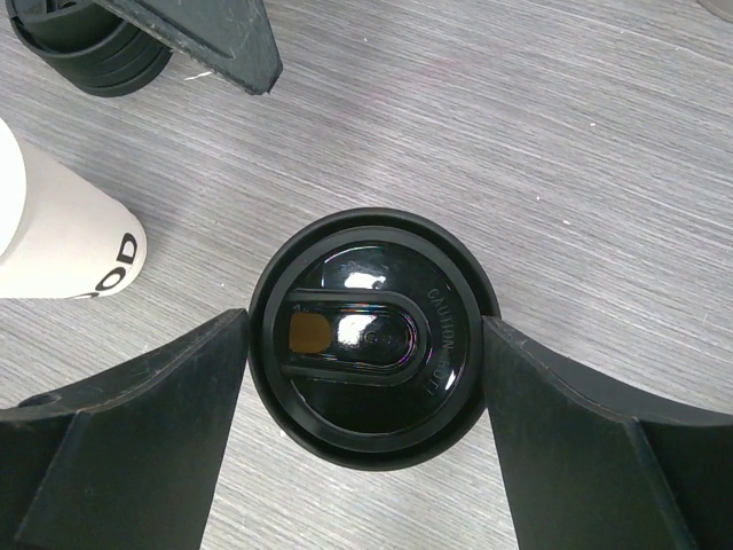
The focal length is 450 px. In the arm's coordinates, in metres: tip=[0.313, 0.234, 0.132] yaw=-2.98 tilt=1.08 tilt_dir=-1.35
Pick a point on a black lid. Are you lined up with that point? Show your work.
Black lid: at (370, 304)
Going straight down, the gripper lands at: (359, 328)
Error right in the image ~ 0.004 m
Error up in the image ~ 0.007 m
Image right, in the arm's axes = (cos(yaw), sin(yaw)) = (cos(-2.98), sin(-2.98)) = (-0.987, -0.161)
Image up, in the arm's axes = (-sin(yaw), cos(yaw)) = (0.161, -0.987)
Move = error right * image right + error up * image up = 0.004 * (-0.987, -0.161) + 0.007 * (0.161, -0.987) = (-0.003, -0.008) m
Target = tip + move = (0.313, 0.234) + (-0.003, -0.008) = (0.310, 0.226) m
Distance to move = sqrt((-0.003)**2 + (-0.008)**2) = 0.009 m
Lined up (within 0.02 m)? 0.009 < 0.02, so yes
